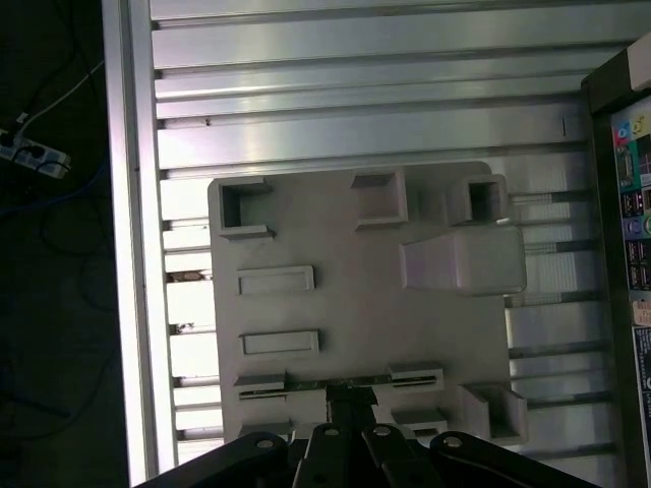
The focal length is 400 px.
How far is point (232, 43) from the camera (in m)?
0.316
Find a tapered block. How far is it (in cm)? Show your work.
Location: (463, 259)
Endpoints: (461, 228), (463, 293)
Span in the image = √((463 − 461)² + (293 − 228)²) = 65 px
True span ≈ 2.7 cm
Distance = focal length × true span / span in the image = 400 × 2.7 / 65 = 16.6 cm
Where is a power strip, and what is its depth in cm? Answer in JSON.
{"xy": [27, 158], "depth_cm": 110.4}
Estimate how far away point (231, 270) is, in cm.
30.0
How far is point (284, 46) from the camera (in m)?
0.317
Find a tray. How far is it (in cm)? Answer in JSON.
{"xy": [346, 306], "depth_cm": 30.1}
